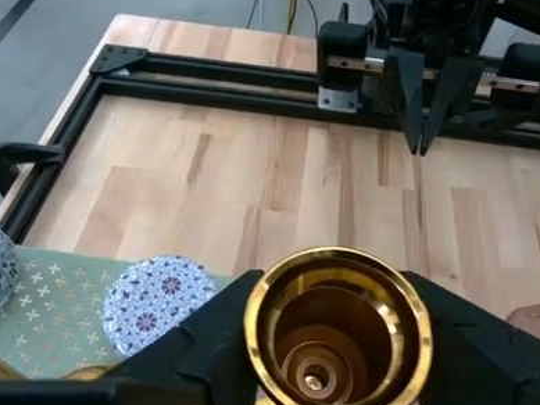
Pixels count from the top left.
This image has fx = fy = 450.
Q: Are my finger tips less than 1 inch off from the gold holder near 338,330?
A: Yes.
